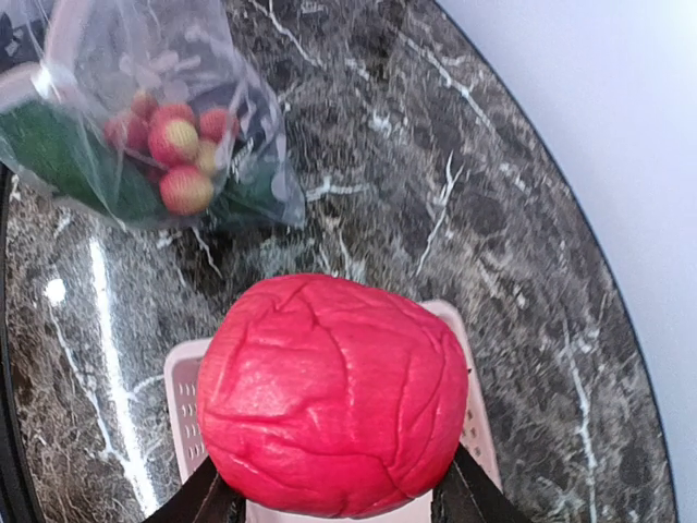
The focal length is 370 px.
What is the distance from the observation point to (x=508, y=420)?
1.060ft

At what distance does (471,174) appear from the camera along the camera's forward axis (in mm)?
423

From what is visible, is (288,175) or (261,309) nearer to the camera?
(261,309)

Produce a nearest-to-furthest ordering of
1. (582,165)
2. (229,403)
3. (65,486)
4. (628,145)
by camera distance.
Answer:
1. (229,403)
2. (65,486)
3. (628,145)
4. (582,165)

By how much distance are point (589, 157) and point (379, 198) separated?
0.321 m

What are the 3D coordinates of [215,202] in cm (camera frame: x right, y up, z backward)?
(-9.6, 4.7, -27.6)

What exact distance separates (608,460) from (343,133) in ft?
1.658

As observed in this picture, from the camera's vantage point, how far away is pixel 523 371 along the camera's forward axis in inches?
13.56

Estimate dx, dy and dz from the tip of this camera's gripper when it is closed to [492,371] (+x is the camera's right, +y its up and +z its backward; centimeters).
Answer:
(15.3, -5.6, -24.6)

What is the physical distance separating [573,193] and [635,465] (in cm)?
38.8

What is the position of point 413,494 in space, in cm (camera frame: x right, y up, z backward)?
(1.5, -4.8, -6.6)

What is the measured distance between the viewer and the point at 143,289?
1.028ft

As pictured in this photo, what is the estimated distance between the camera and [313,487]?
6.0 centimetres

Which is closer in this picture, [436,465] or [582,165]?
[436,465]

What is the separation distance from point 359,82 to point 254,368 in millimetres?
463

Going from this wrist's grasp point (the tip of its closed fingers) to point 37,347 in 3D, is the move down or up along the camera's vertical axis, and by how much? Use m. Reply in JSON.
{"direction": "down", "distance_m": 0.030}

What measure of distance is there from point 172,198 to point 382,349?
22.6 cm

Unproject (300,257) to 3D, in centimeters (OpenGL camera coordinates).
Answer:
(-3.6, 0.4, -35.0)

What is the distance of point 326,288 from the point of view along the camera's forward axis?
0.267ft

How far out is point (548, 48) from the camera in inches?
16.83

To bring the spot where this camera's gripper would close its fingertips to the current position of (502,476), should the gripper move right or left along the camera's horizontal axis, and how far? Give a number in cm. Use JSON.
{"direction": "right", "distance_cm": 16.1}

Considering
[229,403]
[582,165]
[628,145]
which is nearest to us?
[229,403]

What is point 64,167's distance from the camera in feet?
0.590

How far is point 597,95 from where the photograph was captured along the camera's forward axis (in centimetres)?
38.1

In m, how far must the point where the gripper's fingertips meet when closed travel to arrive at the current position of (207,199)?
0.215

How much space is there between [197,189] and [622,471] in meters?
0.550

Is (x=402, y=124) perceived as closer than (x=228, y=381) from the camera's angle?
No
